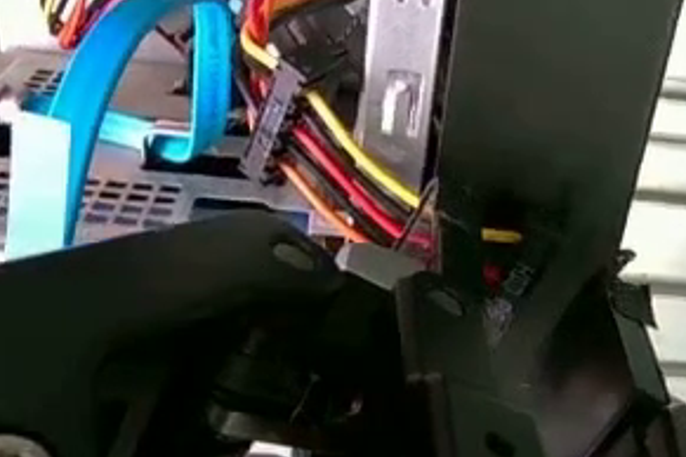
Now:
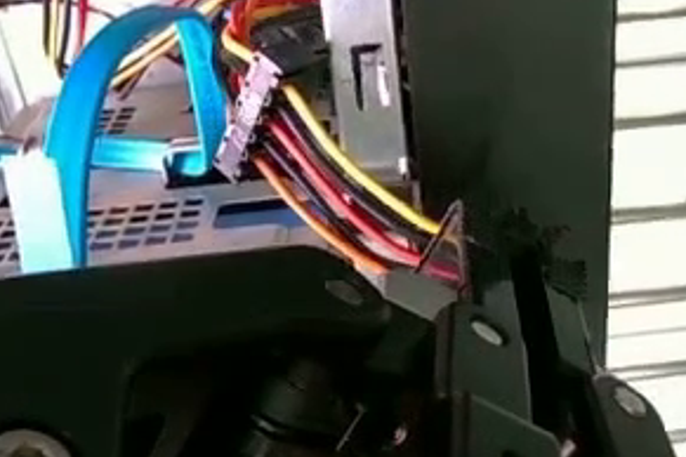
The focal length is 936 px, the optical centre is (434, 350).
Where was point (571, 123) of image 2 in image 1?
[590, 189]
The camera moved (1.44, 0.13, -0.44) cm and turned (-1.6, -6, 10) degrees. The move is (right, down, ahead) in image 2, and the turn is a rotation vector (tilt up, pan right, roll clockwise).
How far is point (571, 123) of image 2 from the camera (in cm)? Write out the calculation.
Same point in image 1: (590, 189)
Lens distortion: small
Without the rotation = (590, 189) rotated by (1.6, 6, -10) degrees = (660, 124)
Disparity in x = 660 - 571 = 89 px
Pixels from centre = 660 - 434 = 226 px
Depth = (focal length × move right - pixels from centre × move ahead) / disparity = (936 × 1.44 - 226 × (-0.44)) / 89 = (1347.84 - (-99.44)) / 89 = 1447.28 / 89 = 16.3 cm
